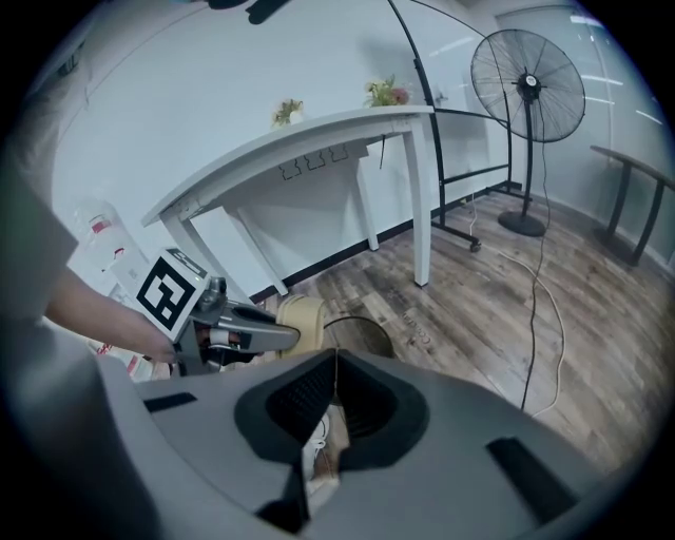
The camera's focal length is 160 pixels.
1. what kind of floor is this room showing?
It's a wood-look plank floor in brown and grey tones.
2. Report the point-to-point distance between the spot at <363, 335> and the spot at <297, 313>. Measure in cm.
Roughly 44.0 centimetres.
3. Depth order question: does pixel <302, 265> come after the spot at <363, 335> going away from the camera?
yes
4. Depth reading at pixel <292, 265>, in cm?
I'd say 107.7 centimetres.
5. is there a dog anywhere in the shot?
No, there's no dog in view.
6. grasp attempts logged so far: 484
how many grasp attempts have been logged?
484 grasp attempts
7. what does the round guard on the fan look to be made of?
Thin metal wire
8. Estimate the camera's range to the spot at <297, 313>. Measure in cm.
The camera is 21.7 centimetres from the spot at <297, 313>.
